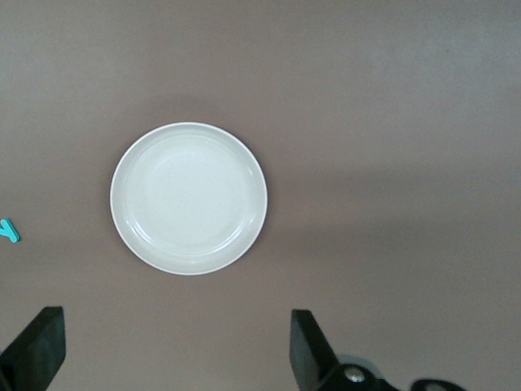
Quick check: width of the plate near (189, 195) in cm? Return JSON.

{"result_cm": 19.8}

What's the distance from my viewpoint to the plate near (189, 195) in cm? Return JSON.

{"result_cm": 50.6}

